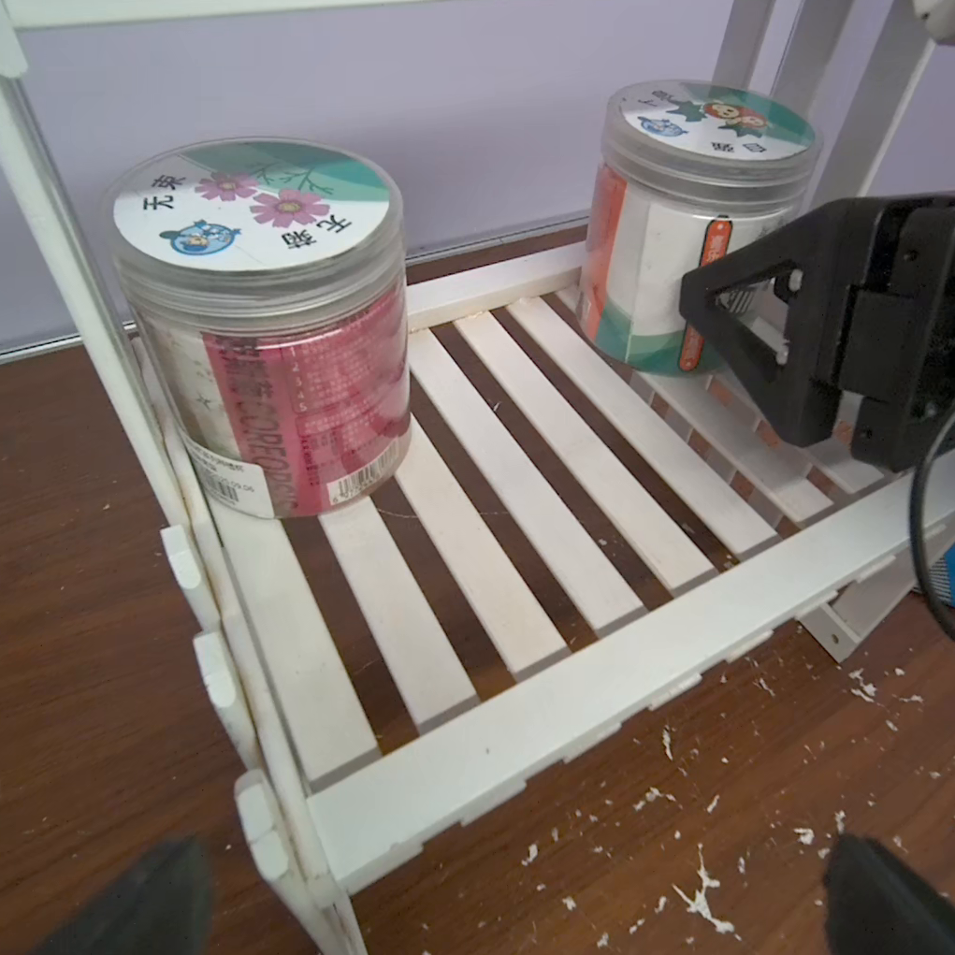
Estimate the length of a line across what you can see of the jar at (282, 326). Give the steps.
Real span ~ 7.5 cm
Edges: (142, 336), (405, 319)
Span in the image = sqrt((405 - 142)**2 + (336 - 319)**2) = 264 px
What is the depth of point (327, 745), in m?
0.166
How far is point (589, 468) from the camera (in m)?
0.248
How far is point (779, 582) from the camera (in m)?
0.204
